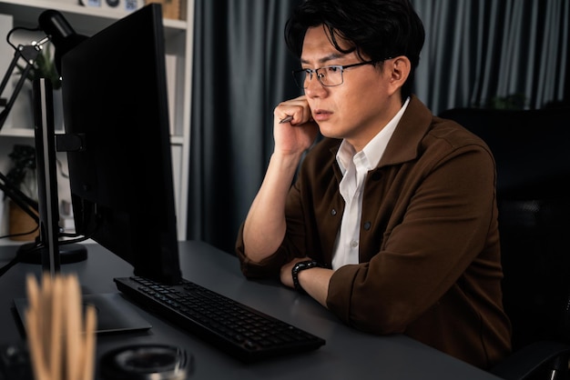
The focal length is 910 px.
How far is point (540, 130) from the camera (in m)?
1.62
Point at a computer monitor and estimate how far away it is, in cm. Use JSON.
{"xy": [123, 143], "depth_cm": 117.7}
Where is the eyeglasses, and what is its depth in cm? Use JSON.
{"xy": [324, 75], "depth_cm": 164.9}
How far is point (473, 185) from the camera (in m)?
1.46
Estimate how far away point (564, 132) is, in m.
1.59
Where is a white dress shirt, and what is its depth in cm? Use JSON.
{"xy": [356, 185], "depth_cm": 167.2}
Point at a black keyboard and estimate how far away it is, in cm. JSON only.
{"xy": [218, 319], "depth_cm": 124.3}
